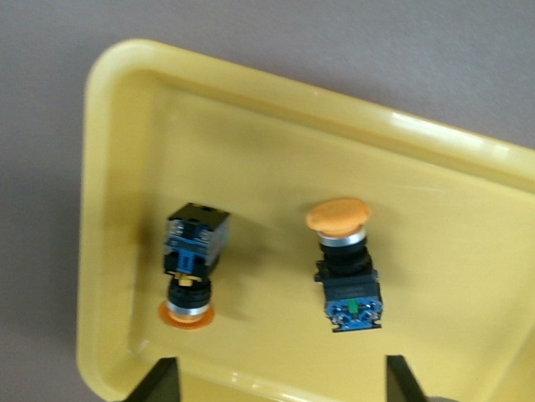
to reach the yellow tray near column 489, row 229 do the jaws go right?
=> yes
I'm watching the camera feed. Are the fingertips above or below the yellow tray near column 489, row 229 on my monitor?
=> In the photo, the fingertips are below the yellow tray near column 489, row 229.
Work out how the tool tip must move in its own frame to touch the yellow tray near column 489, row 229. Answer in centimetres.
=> Using the gripper's own axes, the move from the fingertips to the yellow tray near column 489, row 229 is 12.6 centimetres right, 5.2 centimetres up and 7.0 centimetres forward.
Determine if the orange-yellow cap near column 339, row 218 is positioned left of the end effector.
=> no
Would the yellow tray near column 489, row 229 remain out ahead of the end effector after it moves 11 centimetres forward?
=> no
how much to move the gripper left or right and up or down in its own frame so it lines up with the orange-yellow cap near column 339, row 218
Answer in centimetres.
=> The gripper should go 3.0 centimetres right and 6.1 centimetres up.
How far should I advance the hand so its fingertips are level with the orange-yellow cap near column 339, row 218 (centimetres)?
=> Around 5.0 centimetres to go.
